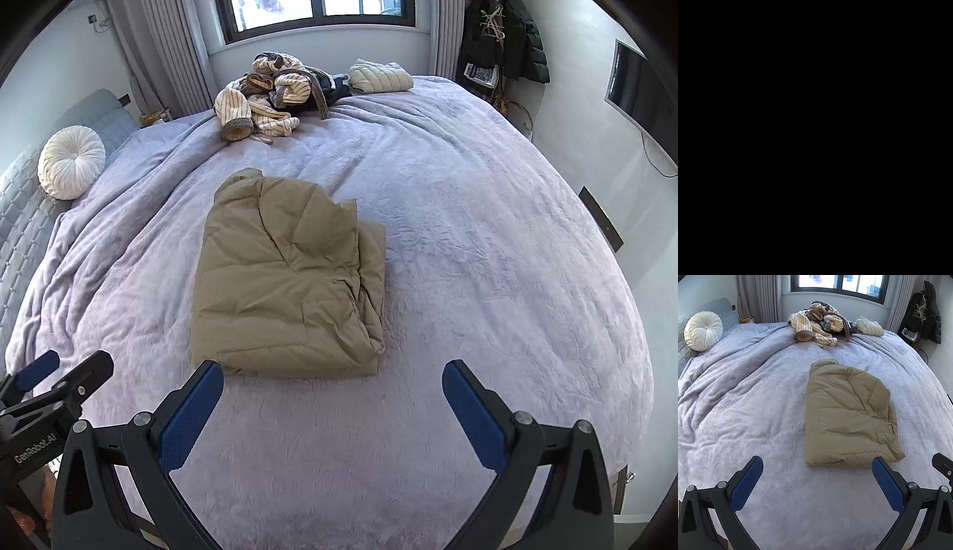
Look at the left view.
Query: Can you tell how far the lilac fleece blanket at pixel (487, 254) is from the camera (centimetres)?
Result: 42.2 cm
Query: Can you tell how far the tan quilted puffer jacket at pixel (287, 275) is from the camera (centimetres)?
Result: 34.4 cm
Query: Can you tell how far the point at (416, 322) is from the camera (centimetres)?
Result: 35.5 cm
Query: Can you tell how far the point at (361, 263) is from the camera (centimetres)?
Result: 38.8 cm
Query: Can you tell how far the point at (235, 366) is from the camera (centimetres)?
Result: 29.8 cm
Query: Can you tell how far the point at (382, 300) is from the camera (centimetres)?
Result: 35.9 cm
